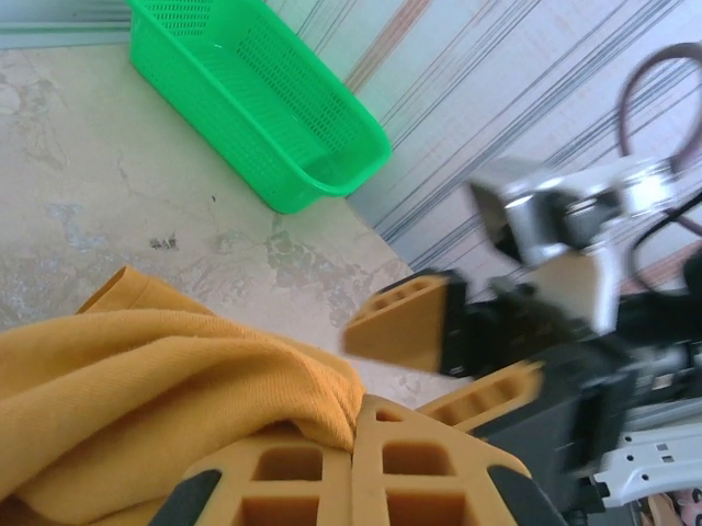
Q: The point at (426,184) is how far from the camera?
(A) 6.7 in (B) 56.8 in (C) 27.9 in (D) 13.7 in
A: C
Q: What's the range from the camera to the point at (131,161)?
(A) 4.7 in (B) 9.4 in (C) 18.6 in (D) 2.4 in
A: C
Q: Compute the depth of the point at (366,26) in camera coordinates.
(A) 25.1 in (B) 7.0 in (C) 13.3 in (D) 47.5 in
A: A
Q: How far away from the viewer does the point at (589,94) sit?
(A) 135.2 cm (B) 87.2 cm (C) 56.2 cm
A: C
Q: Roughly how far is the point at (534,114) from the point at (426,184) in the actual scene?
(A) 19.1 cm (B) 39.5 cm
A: A
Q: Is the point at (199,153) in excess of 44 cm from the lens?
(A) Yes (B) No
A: A
